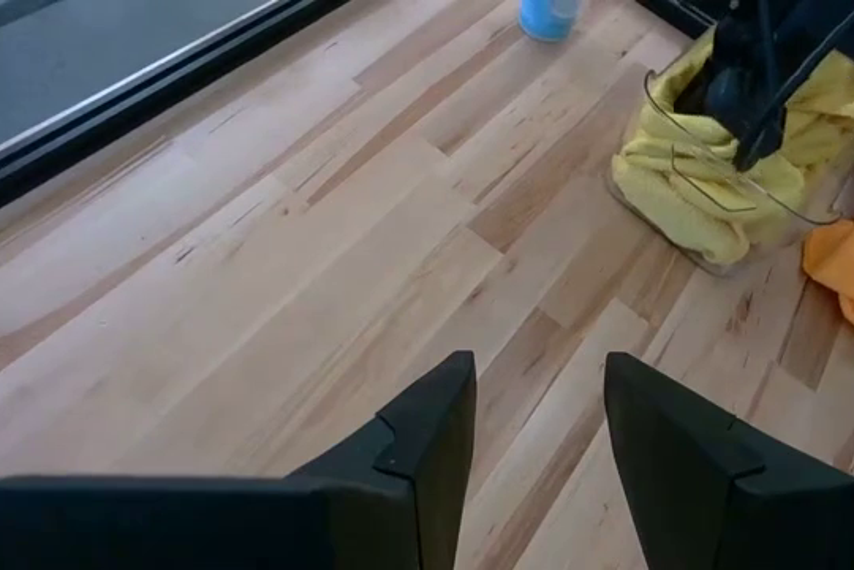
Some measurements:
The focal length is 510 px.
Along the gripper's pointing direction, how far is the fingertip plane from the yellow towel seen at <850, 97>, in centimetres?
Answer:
30.3
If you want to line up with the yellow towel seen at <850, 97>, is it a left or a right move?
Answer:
right
